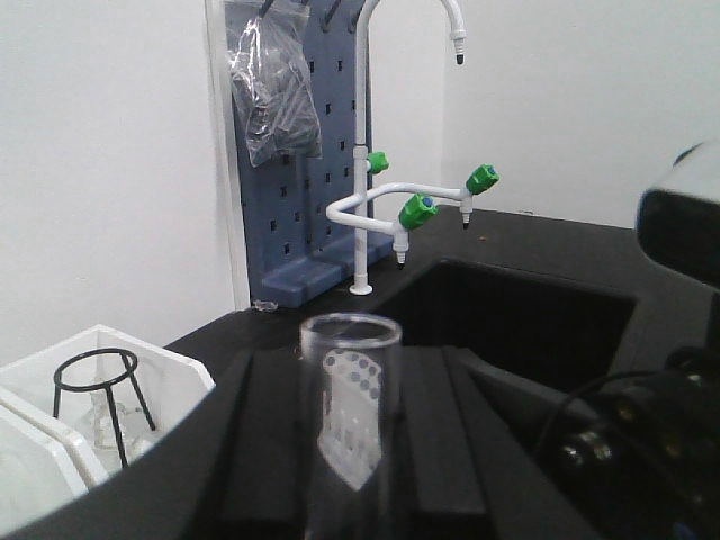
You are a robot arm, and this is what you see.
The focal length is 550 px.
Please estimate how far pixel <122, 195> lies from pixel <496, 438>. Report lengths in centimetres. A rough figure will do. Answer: Approx. 77 centimeters
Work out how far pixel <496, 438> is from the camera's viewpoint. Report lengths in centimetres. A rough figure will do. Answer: Approx. 9 centimeters
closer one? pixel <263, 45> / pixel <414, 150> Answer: Pixel <263, 45>
